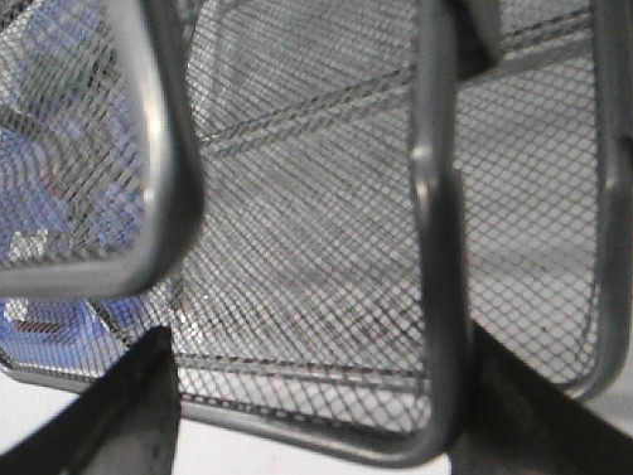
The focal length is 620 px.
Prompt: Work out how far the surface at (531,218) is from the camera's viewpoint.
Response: 21.4 centimeters

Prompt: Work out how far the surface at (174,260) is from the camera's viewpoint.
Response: 7.5 centimeters

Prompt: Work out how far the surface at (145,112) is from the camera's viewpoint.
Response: 6.3 centimeters

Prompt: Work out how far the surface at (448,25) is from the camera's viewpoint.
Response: 8.3 centimeters

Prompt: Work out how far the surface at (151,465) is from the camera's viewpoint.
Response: 9.6 centimeters

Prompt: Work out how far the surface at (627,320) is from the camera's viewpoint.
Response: 14.0 centimeters

